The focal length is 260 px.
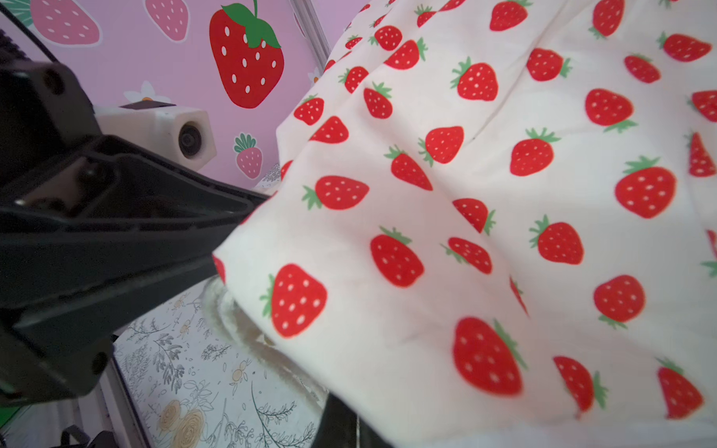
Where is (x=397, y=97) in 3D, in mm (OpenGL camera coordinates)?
(21, 62, -139)

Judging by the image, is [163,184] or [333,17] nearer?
[163,184]

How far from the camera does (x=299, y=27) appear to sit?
0.63 meters

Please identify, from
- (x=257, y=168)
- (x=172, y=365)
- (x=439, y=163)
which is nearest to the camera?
(x=439, y=163)

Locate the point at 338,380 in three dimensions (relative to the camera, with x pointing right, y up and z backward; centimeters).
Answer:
(-0.5, -3.3, -6.1)

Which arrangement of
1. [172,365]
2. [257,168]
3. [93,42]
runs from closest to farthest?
1. [172,365]
2. [93,42]
3. [257,168]

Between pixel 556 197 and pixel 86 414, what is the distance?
543mm

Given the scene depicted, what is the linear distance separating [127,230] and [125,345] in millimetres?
459

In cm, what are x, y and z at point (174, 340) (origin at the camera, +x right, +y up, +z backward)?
(-25.6, -15.1, -36.7)

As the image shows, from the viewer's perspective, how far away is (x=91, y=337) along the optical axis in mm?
89

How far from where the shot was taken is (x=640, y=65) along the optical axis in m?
0.12

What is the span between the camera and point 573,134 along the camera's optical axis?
0.12 metres

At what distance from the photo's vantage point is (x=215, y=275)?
9.6cm

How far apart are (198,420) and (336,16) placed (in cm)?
74.3

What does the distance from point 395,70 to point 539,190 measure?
90mm

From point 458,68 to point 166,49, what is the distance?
1.810 feet

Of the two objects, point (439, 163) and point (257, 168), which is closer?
point (439, 163)

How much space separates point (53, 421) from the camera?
35.5cm

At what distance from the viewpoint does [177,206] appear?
0.11 metres

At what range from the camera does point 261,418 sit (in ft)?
0.84

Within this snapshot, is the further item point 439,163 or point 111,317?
point 439,163

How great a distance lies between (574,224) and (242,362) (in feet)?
1.08

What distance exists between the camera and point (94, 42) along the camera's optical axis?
396mm
